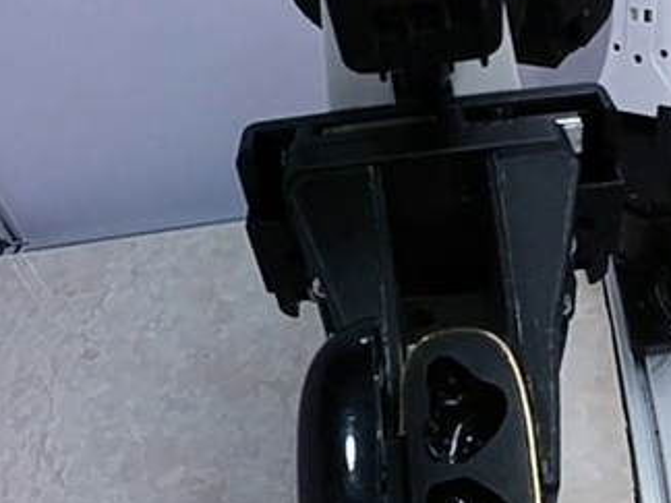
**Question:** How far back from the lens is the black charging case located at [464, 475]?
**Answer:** About 12 centimetres

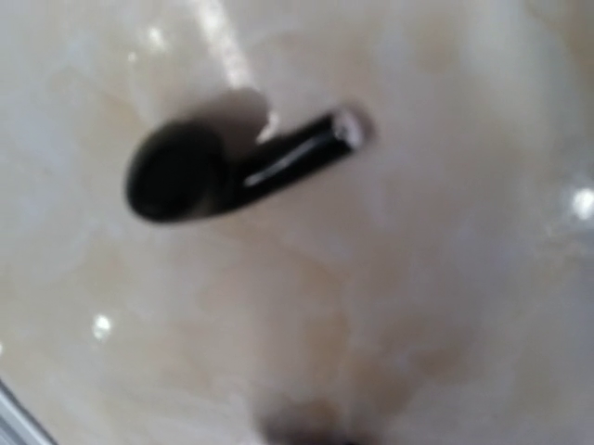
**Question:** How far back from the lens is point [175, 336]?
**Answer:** About 9 centimetres

